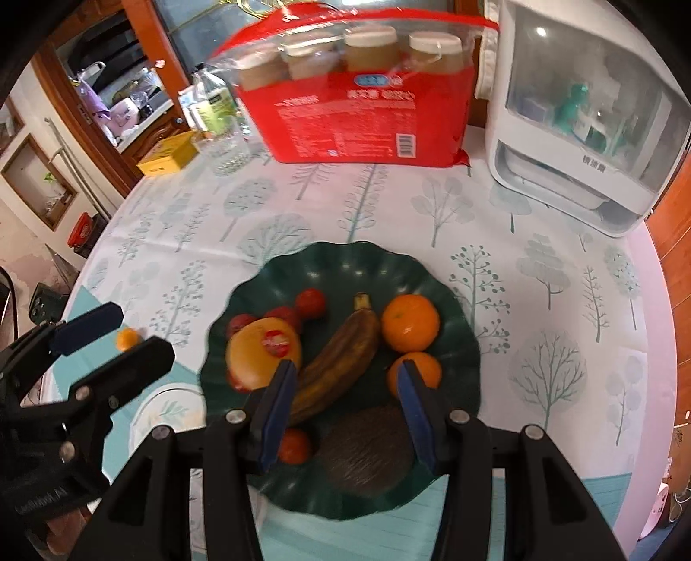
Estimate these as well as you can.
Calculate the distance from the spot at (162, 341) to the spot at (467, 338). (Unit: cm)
Approx. 20.0 cm
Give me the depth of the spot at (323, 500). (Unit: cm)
Approx. 15.9 cm
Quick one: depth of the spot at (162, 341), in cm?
Approx. 9.2 cm
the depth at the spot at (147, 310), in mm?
Approx. 291 mm
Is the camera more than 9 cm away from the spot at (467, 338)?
Yes
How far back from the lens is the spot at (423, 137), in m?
Approx. 0.268 m
